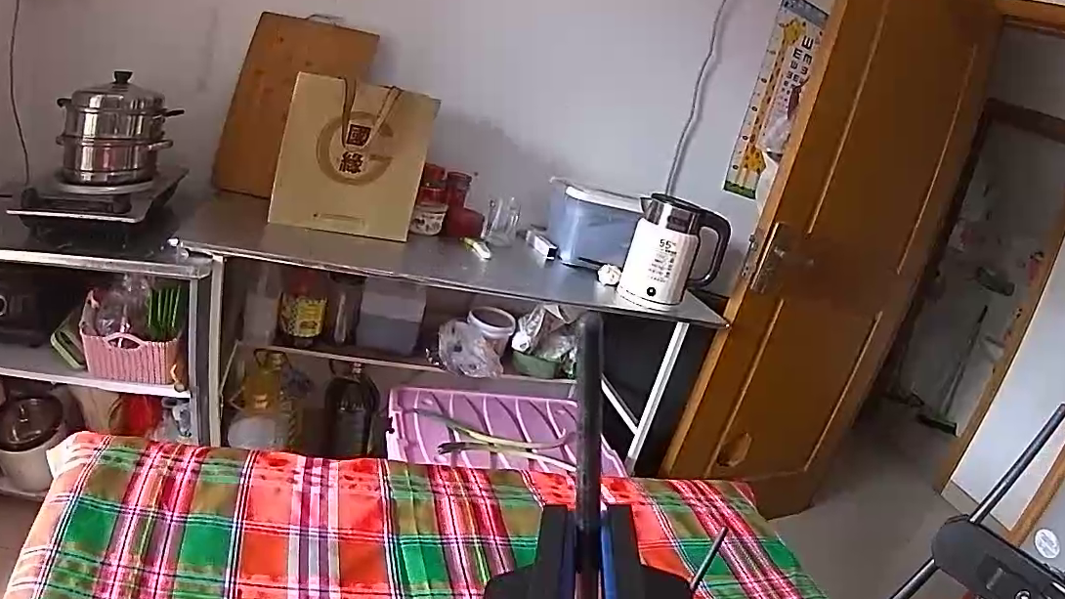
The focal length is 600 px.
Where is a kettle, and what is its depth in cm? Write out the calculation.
Location: (665, 244)
Opposite edges: (660, 305), (691, 203)
Size in the image = √((691 - 660)² + (305 - 203)²) = 107 px
True size ≈ 23.4 cm
Depth = focal length × true size / size in the image = 600 × 23.4 / 107 = 131.2 cm
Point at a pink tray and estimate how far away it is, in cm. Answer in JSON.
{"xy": [508, 416], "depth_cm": 150.2}
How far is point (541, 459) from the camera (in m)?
1.366
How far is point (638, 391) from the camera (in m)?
1.539
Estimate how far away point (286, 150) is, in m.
1.030
